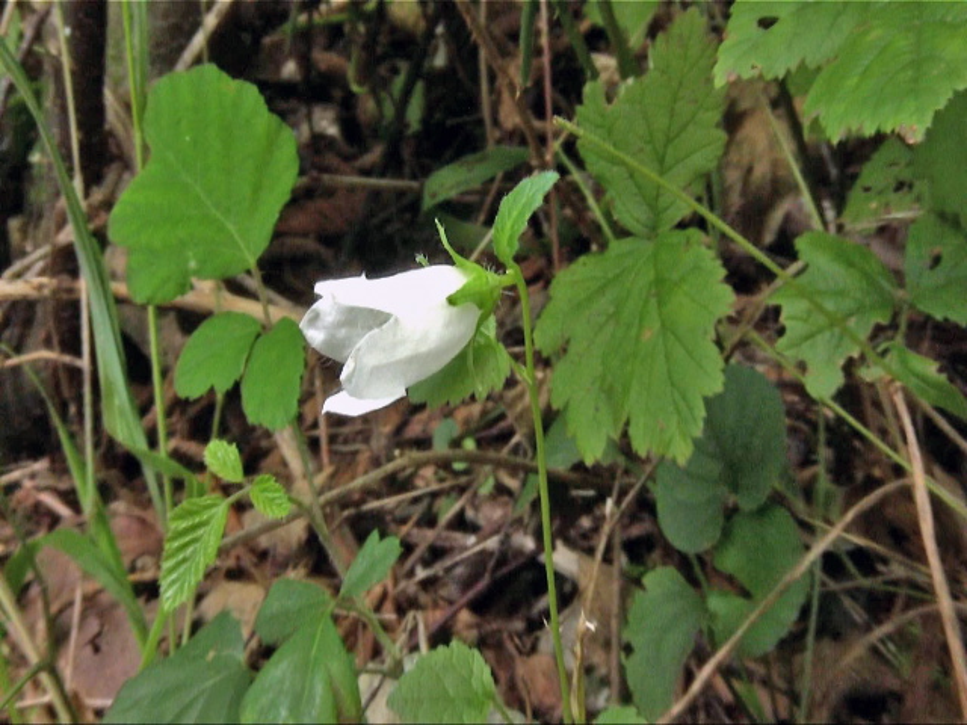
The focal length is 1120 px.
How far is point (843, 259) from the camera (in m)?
0.309
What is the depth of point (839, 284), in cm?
30.9
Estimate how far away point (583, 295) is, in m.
0.322
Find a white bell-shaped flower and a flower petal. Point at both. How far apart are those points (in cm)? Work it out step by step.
White bell-shaped flower: pixel (389, 333), depth ≈ 22.0 cm
Flower petal: pixel (396, 290), depth ≈ 22.5 cm
Gap in the image plane ≈ 0.9 cm
Depth gap = 22.5 - 22.0 = 0.5 cm
Total distance = √(gap in the image plane² + depth gap²) = √(0.9² + 0.5²) = 1.0 cm
